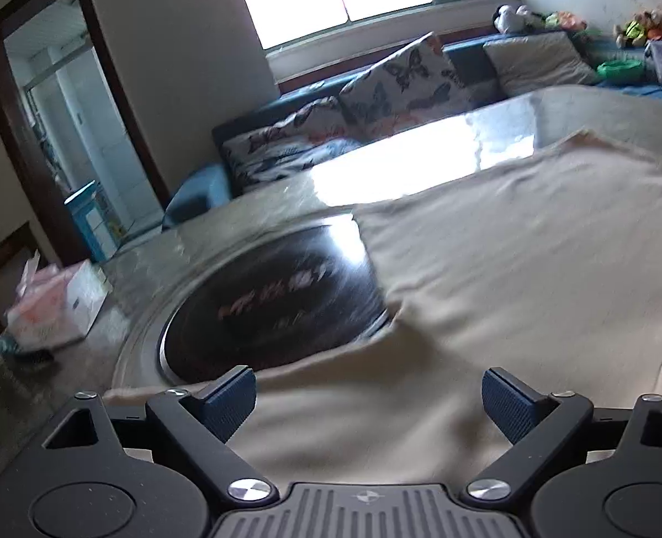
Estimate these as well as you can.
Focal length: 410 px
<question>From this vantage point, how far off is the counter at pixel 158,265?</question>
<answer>0.51 m</answer>
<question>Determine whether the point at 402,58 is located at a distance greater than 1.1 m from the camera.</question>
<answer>yes</answer>
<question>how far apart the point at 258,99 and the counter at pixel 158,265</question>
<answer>1.77 m</answer>
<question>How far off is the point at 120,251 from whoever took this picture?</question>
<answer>3.47 m</answer>
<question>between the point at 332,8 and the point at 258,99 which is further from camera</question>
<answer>the point at 332,8</answer>
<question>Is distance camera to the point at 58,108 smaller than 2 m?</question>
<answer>no</answer>
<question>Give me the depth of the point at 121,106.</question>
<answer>1.88 m</answer>
